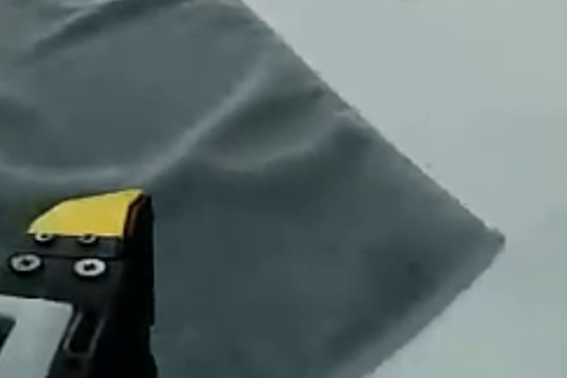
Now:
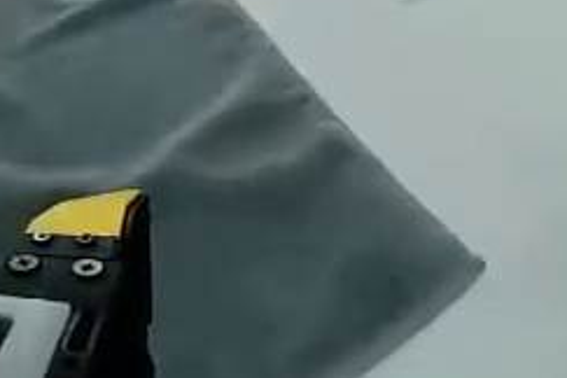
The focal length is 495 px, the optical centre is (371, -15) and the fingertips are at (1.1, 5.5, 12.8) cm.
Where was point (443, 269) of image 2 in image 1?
[461, 249]
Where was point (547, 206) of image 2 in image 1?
[556, 187]
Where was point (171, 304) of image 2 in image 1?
[179, 302]
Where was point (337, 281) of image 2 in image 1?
[359, 266]
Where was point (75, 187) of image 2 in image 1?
[90, 188]
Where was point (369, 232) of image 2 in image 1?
[388, 218]
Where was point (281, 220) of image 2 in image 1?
[293, 212]
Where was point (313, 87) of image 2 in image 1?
[325, 81]
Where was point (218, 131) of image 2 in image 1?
[234, 127]
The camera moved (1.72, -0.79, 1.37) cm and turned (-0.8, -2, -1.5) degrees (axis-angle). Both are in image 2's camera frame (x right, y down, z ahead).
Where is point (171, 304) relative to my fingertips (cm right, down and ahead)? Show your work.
Match in image 1: (179, 302)
Lens distortion: too large to triangulate
Depth by eye ≈ 21.5 cm
Right of the camera ≈ -11.1 cm
Down from the camera ≈ 17.7 cm
Offset = (right, down, depth) − fingertips = (-11.1, 17.7, 21.5) − (1.1, 5.5, 12.8) = (-12.2, 12.2, 8.7) cm
Between the fingers? no
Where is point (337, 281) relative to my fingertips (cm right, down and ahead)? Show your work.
Match in image 1: (359, 266)
Lens distortion: too large to triangulate
Depth by eye ≈ 23.7 cm
Right of the camera ≈ -1.9 cm
Down from the camera ≈ 16.3 cm
Offset = (right, down, depth) − fingertips = (-1.9, 16.3, 23.7) − (1.1, 5.5, 12.8) = (-3.0, 10.8, 10.9) cm
Between the fingers? no
